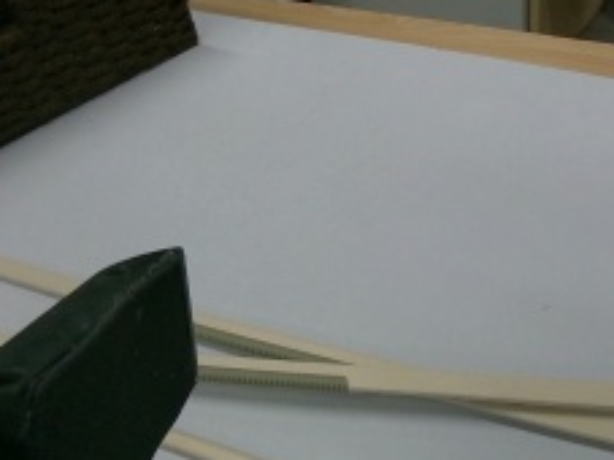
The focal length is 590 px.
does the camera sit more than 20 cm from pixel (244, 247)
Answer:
Yes.
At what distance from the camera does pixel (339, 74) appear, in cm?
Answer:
47.7
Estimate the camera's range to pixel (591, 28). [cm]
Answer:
169.7
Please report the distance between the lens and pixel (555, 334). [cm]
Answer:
24.2
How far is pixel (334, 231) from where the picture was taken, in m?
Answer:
0.330
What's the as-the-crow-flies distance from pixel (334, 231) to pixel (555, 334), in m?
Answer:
0.135
